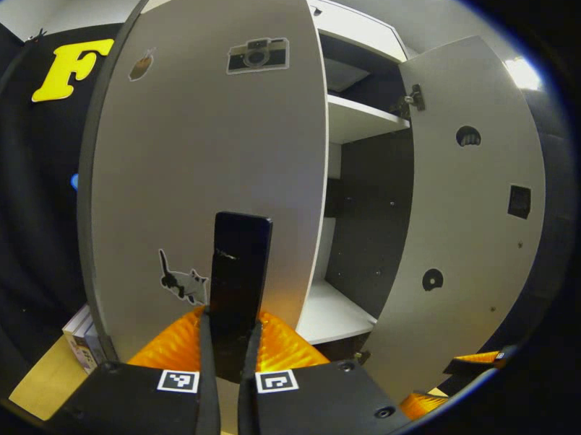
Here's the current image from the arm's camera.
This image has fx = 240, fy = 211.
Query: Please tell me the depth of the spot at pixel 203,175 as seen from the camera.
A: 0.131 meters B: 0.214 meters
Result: A
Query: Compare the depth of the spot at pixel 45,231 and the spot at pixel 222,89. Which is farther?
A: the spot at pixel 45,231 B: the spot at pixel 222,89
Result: A
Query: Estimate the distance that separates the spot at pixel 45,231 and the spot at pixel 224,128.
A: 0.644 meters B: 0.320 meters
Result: A
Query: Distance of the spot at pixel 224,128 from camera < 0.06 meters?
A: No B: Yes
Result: A
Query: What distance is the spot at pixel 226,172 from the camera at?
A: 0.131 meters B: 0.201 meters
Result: A
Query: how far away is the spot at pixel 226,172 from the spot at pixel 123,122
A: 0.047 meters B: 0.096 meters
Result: B
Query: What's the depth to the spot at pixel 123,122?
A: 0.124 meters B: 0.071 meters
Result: A
